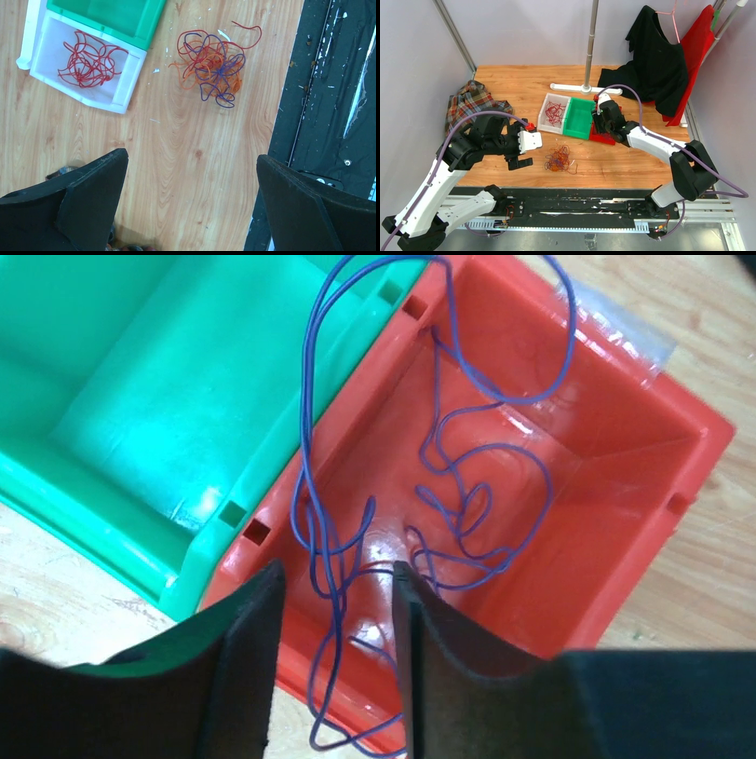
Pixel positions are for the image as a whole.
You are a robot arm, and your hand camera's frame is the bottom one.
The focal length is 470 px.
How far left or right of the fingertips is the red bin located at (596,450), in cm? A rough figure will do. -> right by 11 centimetres
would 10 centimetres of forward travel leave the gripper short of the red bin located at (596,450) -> no
